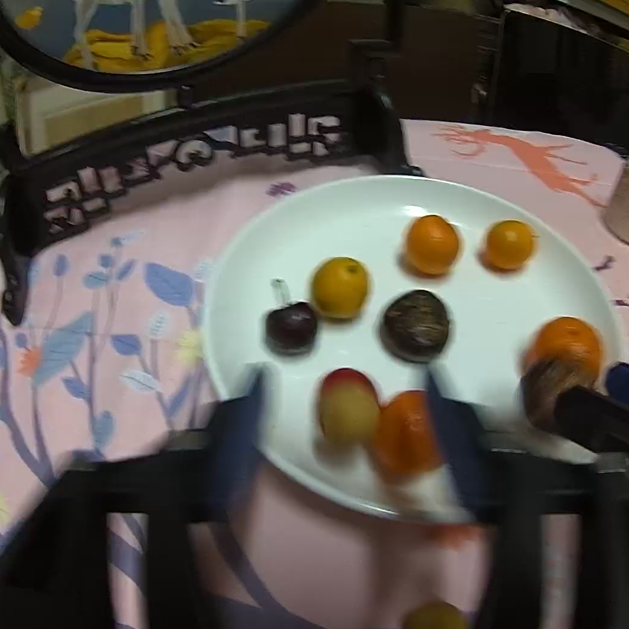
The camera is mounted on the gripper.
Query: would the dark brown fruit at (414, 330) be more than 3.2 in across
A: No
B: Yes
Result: A
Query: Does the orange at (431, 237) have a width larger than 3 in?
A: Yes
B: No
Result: B
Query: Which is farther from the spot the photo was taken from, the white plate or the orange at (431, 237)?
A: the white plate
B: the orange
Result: A
